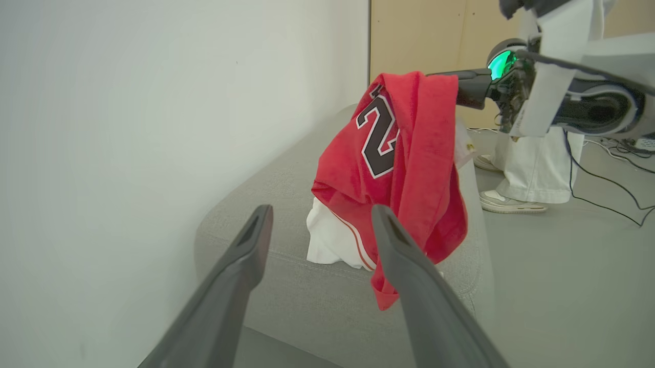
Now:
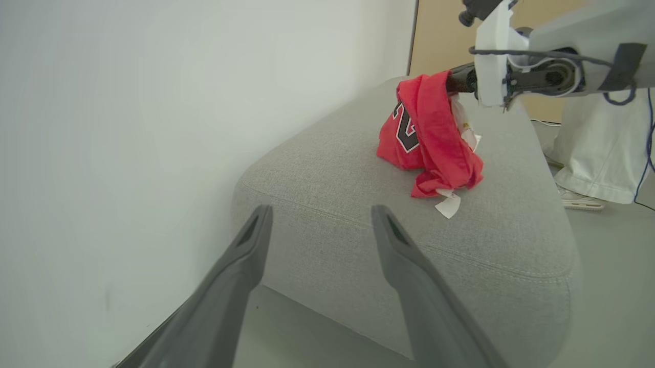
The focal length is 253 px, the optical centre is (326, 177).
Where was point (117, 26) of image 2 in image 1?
[73, 107]
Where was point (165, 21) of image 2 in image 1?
[118, 95]
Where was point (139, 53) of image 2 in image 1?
[95, 126]
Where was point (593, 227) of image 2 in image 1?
[535, 229]
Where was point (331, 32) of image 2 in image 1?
[282, 75]
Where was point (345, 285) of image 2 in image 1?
[296, 317]
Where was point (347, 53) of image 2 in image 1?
[301, 90]
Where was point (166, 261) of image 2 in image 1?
[134, 309]
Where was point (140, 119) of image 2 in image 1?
[100, 183]
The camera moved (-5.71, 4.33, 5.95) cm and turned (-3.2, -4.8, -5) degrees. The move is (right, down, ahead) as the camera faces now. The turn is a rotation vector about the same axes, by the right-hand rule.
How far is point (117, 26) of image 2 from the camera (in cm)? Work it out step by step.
Same point in image 1: (73, 107)
Lens distortion: too large to triangulate
Depth ≈ 31.0 cm
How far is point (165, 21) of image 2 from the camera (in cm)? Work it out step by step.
Same point in image 1: (118, 95)
Lens distortion: too large to triangulate
Depth ≈ 35.7 cm
